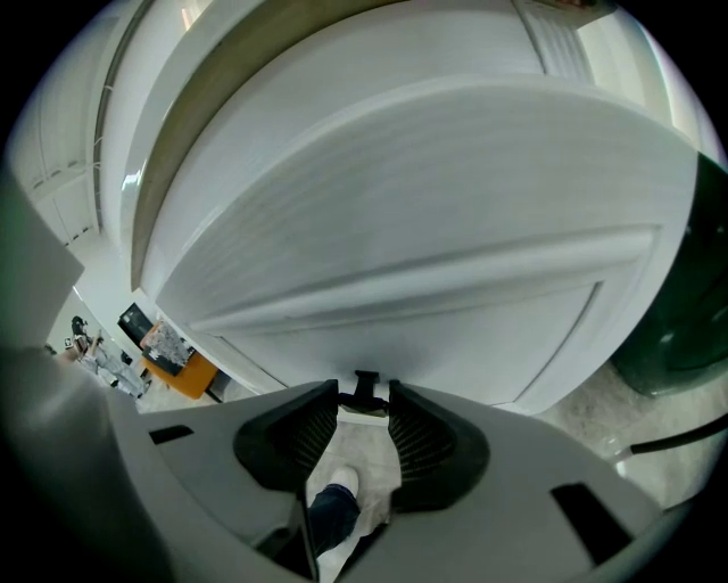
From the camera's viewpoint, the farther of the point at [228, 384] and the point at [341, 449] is the point at [228, 384].
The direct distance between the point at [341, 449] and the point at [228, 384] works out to 94.1 cm.
